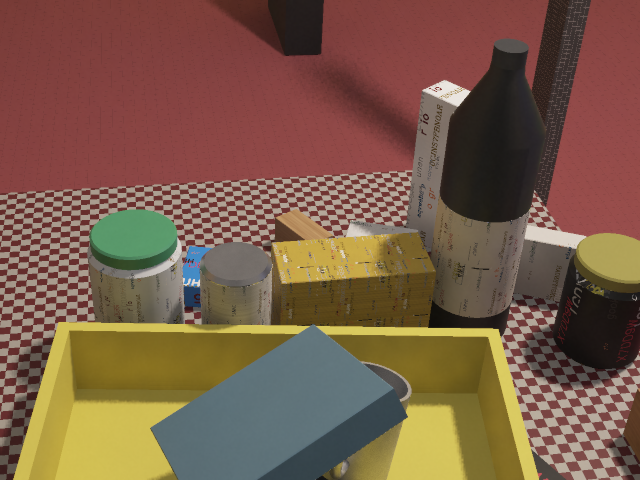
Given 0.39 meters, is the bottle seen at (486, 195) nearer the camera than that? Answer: no
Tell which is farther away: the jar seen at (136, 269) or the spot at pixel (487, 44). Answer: the spot at pixel (487, 44)
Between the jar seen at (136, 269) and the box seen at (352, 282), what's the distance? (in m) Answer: 0.200 meters
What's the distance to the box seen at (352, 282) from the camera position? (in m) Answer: 0.913 meters
